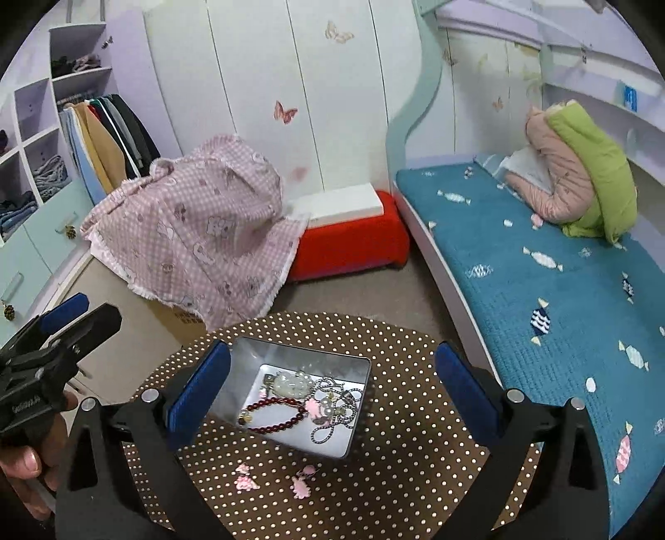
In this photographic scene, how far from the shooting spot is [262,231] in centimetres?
114.8

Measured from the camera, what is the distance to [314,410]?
24.3 cm

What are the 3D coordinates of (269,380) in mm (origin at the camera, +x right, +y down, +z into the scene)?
(-75, 131, 280)

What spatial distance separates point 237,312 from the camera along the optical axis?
881mm

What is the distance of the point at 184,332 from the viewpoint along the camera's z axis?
3.427 feet

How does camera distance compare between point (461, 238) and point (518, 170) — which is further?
point (518, 170)

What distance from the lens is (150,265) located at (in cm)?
72.4

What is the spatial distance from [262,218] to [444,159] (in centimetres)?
106.5

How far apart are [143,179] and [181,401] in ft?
3.778

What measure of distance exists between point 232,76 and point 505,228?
144.1 cm

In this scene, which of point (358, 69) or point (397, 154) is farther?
point (397, 154)

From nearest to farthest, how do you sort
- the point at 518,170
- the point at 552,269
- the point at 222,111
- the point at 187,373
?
the point at 187,373 < the point at 552,269 < the point at 518,170 < the point at 222,111

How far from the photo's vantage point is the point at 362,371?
0.235 metres

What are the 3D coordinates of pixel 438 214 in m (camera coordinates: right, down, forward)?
(0.432, -0.226, 0.968)

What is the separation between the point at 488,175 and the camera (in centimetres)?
115.4

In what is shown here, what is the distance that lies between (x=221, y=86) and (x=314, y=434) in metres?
1.446

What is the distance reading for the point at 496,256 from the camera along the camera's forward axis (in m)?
0.737
